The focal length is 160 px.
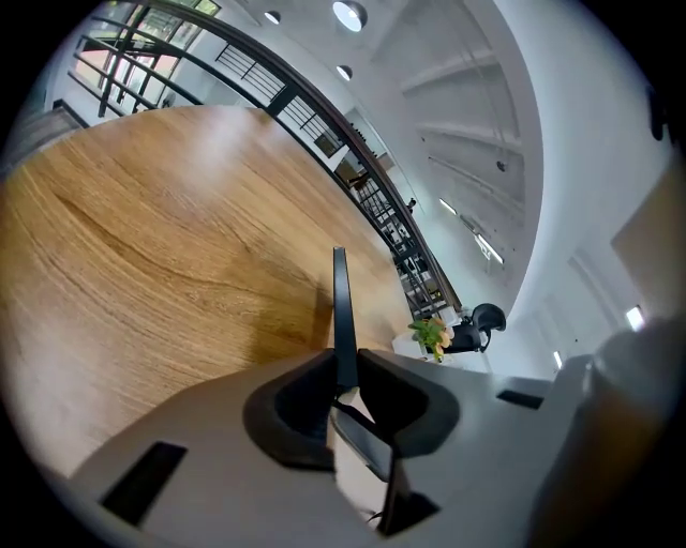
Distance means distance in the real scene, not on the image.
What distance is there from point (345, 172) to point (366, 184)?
81.8 centimetres

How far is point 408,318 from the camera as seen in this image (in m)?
0.629

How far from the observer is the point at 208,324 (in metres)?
0.108

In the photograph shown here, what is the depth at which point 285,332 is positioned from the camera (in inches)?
6.59

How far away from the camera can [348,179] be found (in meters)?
5.196

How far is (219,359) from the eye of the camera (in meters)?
0.102

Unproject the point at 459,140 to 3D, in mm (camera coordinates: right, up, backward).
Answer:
(2624, 2983, -2577)

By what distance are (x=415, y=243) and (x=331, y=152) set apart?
5.127m

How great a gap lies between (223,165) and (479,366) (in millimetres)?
5599

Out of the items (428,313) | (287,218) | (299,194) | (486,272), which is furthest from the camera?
(486,272)

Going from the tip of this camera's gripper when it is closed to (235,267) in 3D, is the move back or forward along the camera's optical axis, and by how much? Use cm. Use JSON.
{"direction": "forward", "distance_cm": 4.3}

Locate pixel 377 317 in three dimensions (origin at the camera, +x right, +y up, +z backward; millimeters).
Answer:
(85, -112, -385)

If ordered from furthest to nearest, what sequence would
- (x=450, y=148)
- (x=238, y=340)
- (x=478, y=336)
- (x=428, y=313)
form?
(x=450, y=148) → (x=428, y=313) → (x=478, y=336) → (x=238, y=340)

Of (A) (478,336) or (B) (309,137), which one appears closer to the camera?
(A) (478,336)

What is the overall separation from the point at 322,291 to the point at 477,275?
544.7 cm

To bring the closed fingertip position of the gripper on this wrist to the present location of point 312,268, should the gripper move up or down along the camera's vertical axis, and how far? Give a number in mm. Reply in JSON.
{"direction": "up", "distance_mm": 60}

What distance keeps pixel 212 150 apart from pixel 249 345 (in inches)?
11.62

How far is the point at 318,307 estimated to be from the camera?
23.2cm

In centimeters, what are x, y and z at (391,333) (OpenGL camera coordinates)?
(13.0, -16.7, -41.1)

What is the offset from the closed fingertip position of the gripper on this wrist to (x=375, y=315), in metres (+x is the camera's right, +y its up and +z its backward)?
(0.070, -0.052, -0.271)

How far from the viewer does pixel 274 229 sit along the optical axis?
9.10 inches

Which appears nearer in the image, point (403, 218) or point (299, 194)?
point (299, 194)

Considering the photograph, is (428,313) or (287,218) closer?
(287,218)

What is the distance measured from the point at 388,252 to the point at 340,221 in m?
0.521

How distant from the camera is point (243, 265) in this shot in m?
0.162

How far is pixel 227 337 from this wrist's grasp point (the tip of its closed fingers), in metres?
0.108

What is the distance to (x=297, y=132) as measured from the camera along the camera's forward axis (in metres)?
3.785
